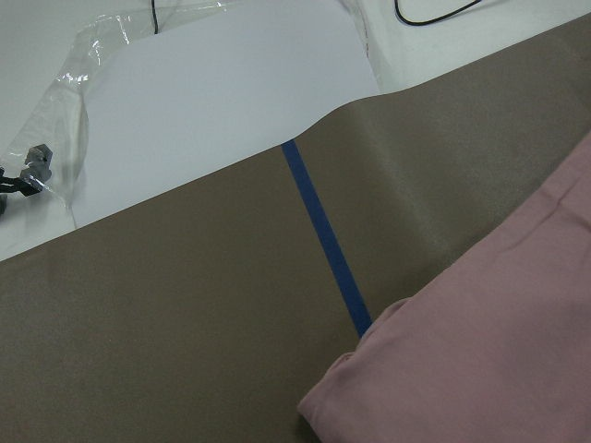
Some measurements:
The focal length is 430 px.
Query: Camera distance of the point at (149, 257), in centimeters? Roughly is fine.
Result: About 30 cm
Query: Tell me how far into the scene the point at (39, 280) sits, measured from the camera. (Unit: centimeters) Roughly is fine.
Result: About 31 cm
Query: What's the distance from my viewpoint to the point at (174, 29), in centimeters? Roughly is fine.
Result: About 56 cm
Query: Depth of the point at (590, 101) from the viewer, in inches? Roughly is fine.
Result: About 11 in
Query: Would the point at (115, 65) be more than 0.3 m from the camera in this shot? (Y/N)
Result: Y
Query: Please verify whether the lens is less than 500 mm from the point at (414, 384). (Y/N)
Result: Y
